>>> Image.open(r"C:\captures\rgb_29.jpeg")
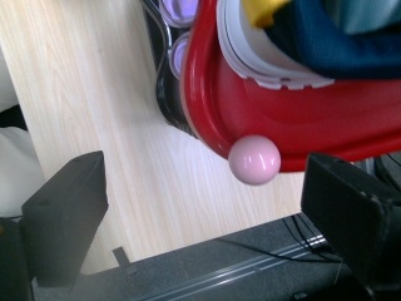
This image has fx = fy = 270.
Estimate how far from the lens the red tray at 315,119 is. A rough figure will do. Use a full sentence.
Looking through the camera, the red tray at 315,119 is about 18 centimeters away.
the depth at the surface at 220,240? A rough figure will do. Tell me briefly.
The surface at 220,240 is at a depth of 131 centimeters.
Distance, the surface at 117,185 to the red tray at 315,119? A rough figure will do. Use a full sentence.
In the real scene, the surface at 117,185 and the red tray at 315,119 are separated by 39 centimeters, point to point.
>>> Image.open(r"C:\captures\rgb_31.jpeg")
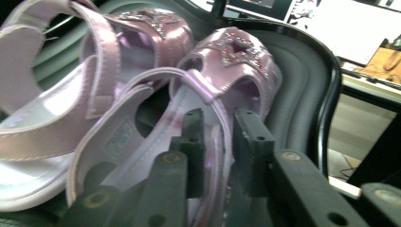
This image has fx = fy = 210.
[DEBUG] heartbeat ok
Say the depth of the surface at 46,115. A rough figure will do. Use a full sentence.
The camera sees the surface at 46,115 at a depth of 12 centimeters.
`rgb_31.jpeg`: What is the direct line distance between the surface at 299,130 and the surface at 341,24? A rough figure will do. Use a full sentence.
distance from the surface at 299,130 to the surface at 341,24 is roughly 148 centimeters
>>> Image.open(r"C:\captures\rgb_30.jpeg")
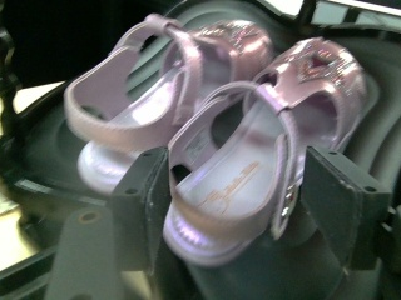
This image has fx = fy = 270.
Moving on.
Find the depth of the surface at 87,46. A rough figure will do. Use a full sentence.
The surface at 87,46 has a depth from the camera of 153 centimeters.
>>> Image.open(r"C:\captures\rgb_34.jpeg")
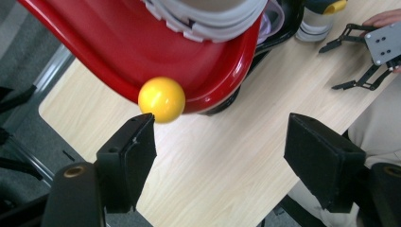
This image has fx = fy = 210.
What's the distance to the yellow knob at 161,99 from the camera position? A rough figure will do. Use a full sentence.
The estimated depth of the yellow knob at 161,99 from the camera is 13 centimeters.
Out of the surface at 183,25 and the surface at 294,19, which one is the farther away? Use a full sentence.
When the surface at 183,25 and the surface at 294,19 are compared by camera distance, the farther is the surface at 294,19.
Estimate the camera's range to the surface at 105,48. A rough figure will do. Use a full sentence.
From the lens, the surface at 105,48 is about 15 centimeters away.
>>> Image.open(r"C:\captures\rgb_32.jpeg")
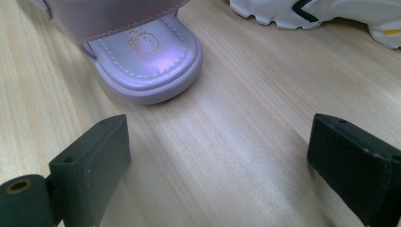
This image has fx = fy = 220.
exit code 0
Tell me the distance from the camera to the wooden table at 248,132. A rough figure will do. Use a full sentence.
The range from the camera to the wooden table at 248,132 is 11 centimeters.
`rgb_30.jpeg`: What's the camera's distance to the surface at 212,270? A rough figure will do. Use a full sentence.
The surface at 212,270 appears at a camera distance of 14 centimeters.
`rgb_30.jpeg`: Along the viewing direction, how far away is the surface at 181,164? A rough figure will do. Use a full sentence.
From where the picture was taken, the surface at 181,164 is about 15 centimeters away.
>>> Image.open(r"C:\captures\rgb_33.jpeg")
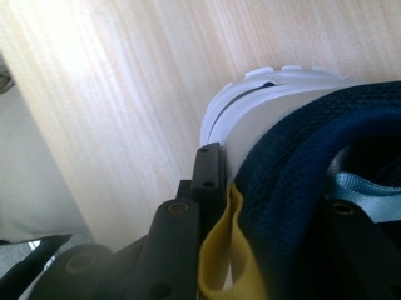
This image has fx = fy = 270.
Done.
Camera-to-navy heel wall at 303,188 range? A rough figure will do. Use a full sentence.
The distance from the camera to the navy heel wall at 303,188 comes out to 7 centimeters.
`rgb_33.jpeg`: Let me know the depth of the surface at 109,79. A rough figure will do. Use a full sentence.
The camera is separated from the surface at 109,79 by 17 centimeters.
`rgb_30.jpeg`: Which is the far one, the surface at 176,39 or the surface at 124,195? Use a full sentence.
Of the two, the surface at 176,39 and the surface at 124,195, the farther is the surface at 176,39.
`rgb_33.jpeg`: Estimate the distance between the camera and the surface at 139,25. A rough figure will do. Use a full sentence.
From where the picture was taken, the surface at 139,25 is about 16 centimeters away.
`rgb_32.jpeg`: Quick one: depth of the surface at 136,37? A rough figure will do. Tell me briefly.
The surface at 136,37 is at a depth of 11 centimeters.
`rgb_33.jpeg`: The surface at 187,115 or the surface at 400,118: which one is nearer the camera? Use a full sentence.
Measured from the camera, the closer of the surface at 187,115 and the surface at 400,118 is the surface at 400,118.
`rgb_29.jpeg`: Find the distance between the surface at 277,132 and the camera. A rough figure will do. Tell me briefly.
The camera depth at the surface at 277,132 is 19 centimeters.
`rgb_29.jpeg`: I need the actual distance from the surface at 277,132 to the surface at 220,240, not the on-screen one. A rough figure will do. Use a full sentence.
A straight line from the surface at 277,132 to the surface at 220,240 would be 121 centimeters long.
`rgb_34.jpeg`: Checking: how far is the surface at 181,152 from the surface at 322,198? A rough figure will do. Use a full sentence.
The vector from the surface at 181,152 to the surface at 322,198 has a length of 42 centimeters.
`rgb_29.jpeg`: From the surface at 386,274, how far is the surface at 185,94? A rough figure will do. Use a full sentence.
The vector from the surface at 386,274 to the surface at 185,94 has a length of 14 centimeters.
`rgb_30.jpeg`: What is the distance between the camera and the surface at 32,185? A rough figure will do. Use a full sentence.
As far as I can tell, the surface at 32,185 is 17 centimeters from the camera.
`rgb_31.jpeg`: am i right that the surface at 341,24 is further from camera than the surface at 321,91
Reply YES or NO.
YES
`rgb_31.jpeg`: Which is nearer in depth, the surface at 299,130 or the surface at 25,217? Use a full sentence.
For the surface at 299,130 versus the surface at 25,217, closer to the camera is the surface at 25,217.
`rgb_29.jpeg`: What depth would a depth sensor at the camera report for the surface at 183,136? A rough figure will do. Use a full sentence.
The distance from the camera to the surface at 183,136 comes out to 50 centimeters.
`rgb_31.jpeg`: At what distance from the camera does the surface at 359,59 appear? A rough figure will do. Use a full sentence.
The surface at 359,59 appears at a camera distance of 130 centimeters.
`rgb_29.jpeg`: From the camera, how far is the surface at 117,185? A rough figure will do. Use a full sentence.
The distance from the camera to the surface at 117,185 is 49 centimeters.
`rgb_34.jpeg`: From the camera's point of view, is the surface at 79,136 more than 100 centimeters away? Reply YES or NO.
NO
